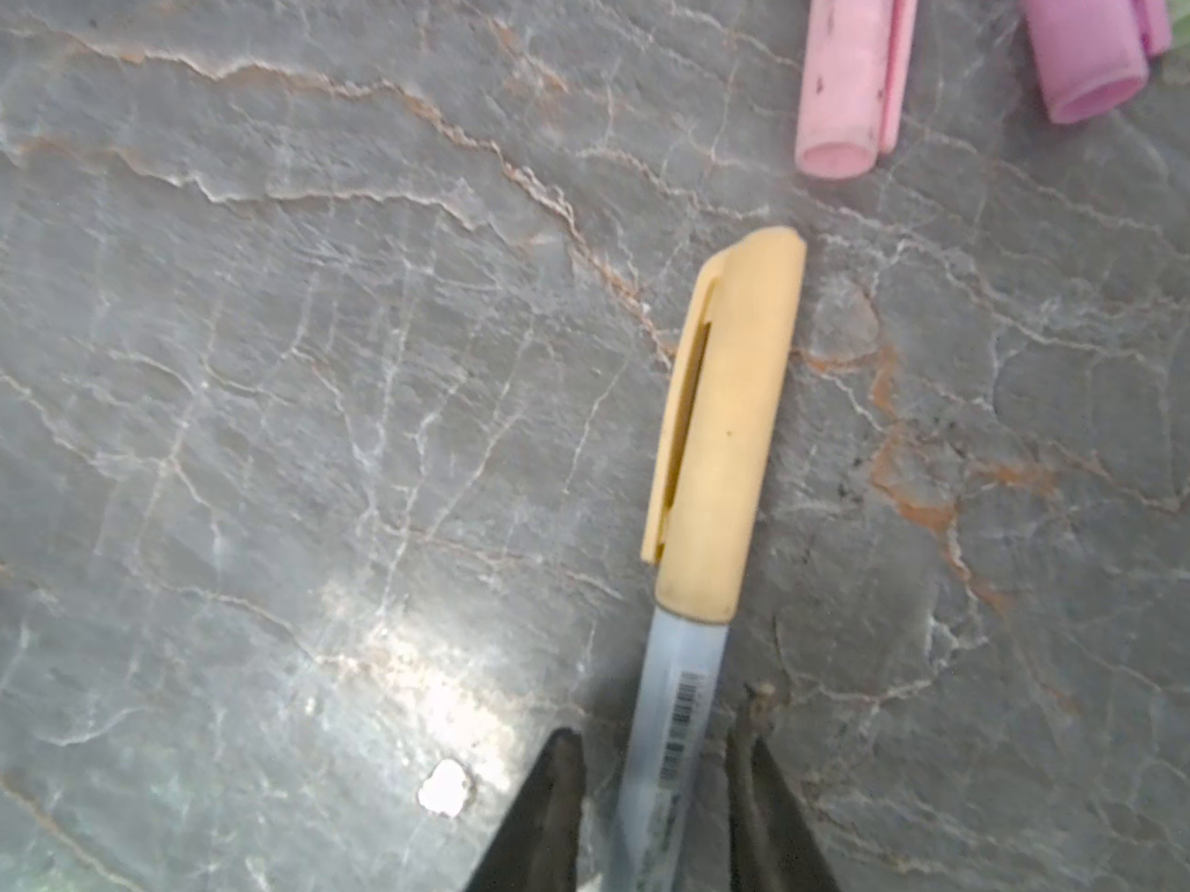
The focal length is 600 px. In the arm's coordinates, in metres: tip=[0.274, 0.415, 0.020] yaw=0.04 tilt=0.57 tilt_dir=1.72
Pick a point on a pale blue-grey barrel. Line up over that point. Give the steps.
Pale blue-grey barrel: pixel (684, 693)
Spot straight below the gripper: (645, 763)
Offset right in the image ≈ 0.006 m
Offset up in the image ≈ 0.011 m
Image right, in the arm's axes = (cos(yaw), sin(yaw)) = (cos(0.04), sin(0.04)) = (0.999, 0.040)
Image up, in the arm's axes = (-sin(yaw), cos(yaw)) = (-0.040, 0.999)
Move = offset right × image right + offset up × image up = 0.006 × (0.999, 0.040) + 0.011 × (-0.040, 0.999) = (0.006, 0.011) m
Goal = tip + move = (0.274, 0.415) + (0.006, 0.011) = (0.280, 0.426) m
Length of the move = √(0.006² + 0.011²) = 0.013 m
Already lined up (within 0.02 m)? 0.013 < 0.02, so yes
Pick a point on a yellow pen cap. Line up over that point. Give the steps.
Yellow pen cap: pixel (727, 412)
Spot straight below the gripper: (645, 763)
Offset right in the image ≈ 0.013 m
Offset up in the image ≈ 0.053 m
Image right, in the arm's axes = (cos(yaw), sin(yaw)) = (cos(0.04), sin(0.04)) = (0.999, 0.040)
Image up, in the arm's axes = (-sin(yaw), cos(yaw)) = (-0.040, 0.999)
Move = offset right × image right + offset up × image up = 0.013 × (0.999, 0.040) + 0.053 × (-0.040, 0.999) = (0.011, 0.053) m
Goal = tip + move = (0.274, 0.415) + (0.011, 0.053) = (0.285, 0.468) m
Length of the move = √(0.011² + 0.053²) = 0.054 m
Already lined up (within 0.02 m)? 0.054 ≥ 0.02, so no
